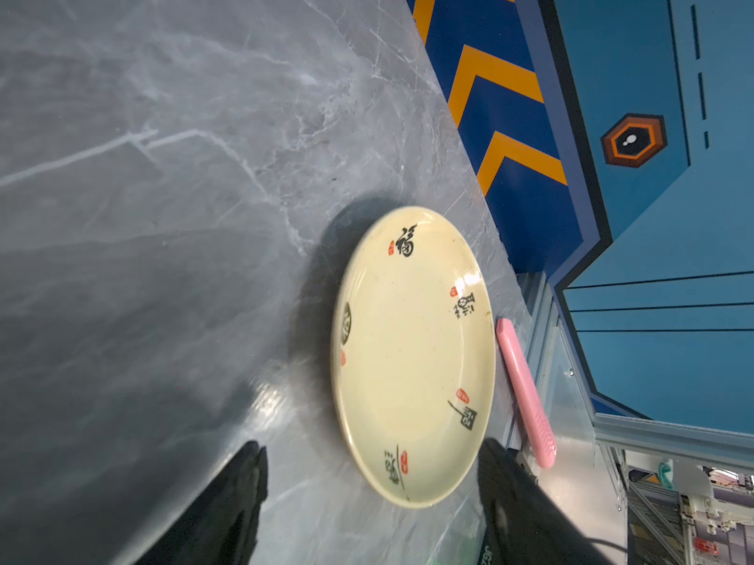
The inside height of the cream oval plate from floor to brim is 0.015 metres.
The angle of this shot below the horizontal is 43 degrees.
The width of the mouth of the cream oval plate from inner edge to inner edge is 0.144 metres.
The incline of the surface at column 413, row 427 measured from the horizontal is 7 degrees.
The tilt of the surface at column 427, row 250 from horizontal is 23 degrees.
